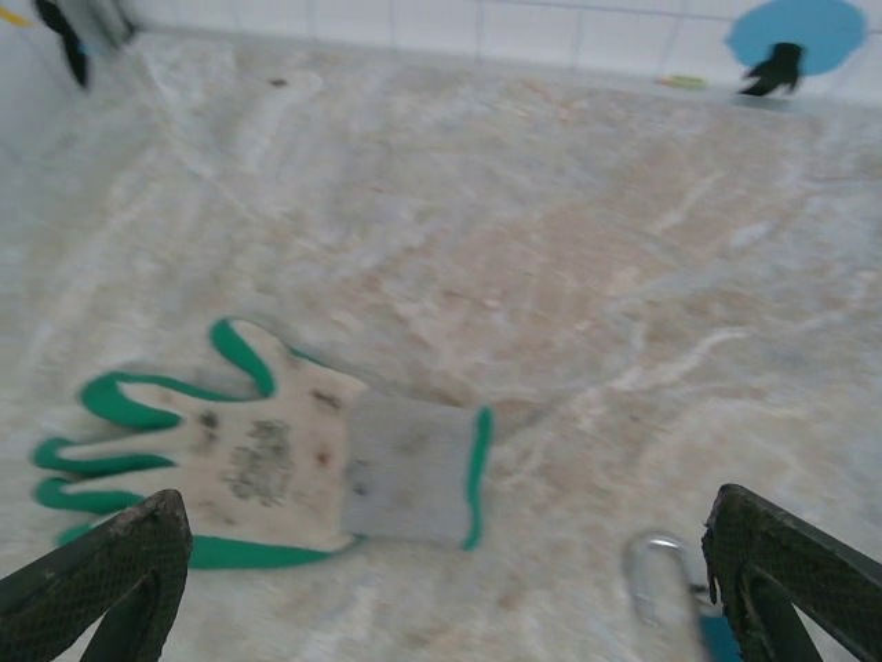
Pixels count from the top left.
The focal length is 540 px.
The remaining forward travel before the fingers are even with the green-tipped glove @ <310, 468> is 134 mm.
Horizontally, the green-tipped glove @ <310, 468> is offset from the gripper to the left.
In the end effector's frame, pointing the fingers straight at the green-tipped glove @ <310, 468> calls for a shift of 65 mm left and 107 mm down.
